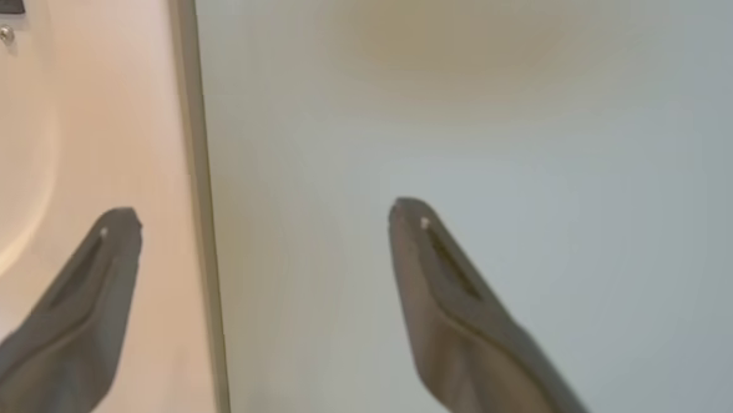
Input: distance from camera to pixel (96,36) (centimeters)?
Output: 27.3
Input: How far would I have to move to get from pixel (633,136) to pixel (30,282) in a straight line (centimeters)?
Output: 36.2
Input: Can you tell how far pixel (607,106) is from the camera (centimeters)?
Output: 29.3
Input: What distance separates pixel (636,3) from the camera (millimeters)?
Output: 265
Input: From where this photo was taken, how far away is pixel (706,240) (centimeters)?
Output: 33.7
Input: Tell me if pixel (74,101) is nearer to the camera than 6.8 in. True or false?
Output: False
